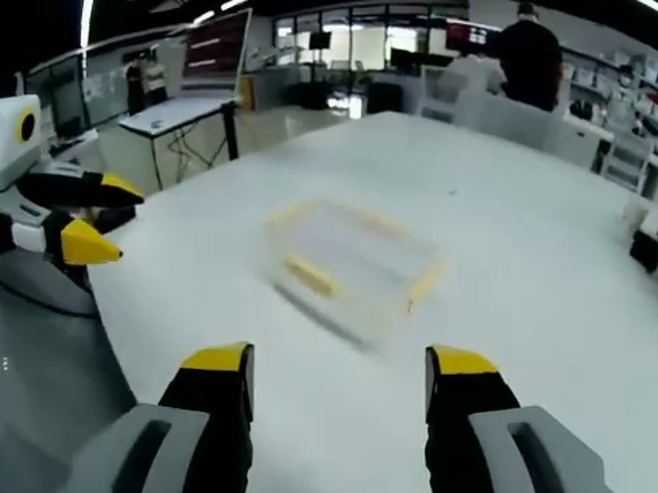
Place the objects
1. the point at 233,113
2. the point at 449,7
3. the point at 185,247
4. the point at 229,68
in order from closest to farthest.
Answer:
the point at 185,247
the point at 229,68
the point at 233,113
the point at 449,7

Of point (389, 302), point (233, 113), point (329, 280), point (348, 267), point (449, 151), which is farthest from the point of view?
point (233, 113)

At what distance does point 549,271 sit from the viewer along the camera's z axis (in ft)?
1.079

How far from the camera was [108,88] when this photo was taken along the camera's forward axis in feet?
12.508

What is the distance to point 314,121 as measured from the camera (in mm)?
3995

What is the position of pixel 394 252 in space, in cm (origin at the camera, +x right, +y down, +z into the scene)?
(8.9, 0.9, 38.1)

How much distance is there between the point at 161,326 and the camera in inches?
11.16

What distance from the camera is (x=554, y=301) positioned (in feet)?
0.934

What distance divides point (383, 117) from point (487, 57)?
99.72 inches

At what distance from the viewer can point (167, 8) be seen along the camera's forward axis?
3.638 meters

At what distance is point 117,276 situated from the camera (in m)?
0.344

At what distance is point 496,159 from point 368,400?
0.734 metres

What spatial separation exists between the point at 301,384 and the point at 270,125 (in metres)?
4.171

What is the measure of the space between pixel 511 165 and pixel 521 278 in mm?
494

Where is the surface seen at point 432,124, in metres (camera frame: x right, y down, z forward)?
(0.397, -0.463, 0.974)

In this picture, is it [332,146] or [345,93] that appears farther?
[345,93]

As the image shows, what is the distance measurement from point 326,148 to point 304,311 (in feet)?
1.745

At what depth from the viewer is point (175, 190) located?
1.845 ft

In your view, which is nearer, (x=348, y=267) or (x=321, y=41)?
(x=348, y=267)

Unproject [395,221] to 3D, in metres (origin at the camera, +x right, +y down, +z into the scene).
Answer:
(0.105, -0.039, 0.442)

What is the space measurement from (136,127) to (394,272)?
2.251 ft

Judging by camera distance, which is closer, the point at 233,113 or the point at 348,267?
the point at 348,267

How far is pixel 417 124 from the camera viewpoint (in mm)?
950
